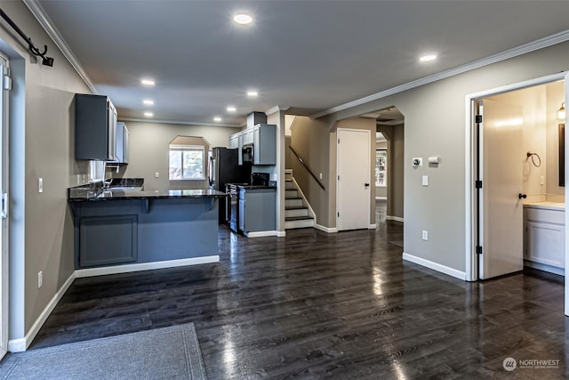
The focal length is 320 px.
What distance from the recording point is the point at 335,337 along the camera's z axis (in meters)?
2.39

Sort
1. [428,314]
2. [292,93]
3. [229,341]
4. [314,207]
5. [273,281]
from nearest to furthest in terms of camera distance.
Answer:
[229,341], [428,314], [273,281], [292,93], [314,207]

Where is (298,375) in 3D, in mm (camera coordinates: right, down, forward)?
(84, 1123, 1944)

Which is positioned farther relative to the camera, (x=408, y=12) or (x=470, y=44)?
(x=470, y=44)

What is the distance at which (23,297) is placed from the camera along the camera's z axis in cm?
222

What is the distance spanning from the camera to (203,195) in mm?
4121

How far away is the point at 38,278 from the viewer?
252 centimetres

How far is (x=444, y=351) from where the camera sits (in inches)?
86.7

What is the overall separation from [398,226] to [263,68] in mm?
5054

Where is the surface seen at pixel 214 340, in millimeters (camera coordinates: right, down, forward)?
(-512, 1102, 2348)

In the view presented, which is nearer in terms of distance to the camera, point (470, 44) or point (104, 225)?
point (470, 44)

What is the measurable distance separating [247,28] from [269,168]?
13.1ft

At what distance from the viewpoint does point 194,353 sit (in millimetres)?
2172

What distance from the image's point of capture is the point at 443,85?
12.8 ft

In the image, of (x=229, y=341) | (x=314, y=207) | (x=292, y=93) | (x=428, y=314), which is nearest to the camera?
(x=229, y=341)

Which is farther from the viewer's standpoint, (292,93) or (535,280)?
(292,93)

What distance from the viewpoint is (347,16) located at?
2490 millimetres

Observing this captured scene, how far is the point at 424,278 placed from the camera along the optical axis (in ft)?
12.4

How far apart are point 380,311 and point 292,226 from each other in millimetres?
4246

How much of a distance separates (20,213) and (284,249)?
3.54 m

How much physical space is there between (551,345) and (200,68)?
4.13 m

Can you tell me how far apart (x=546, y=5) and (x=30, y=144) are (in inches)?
151

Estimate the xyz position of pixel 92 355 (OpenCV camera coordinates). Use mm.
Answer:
(-1280, 1105, 2139)
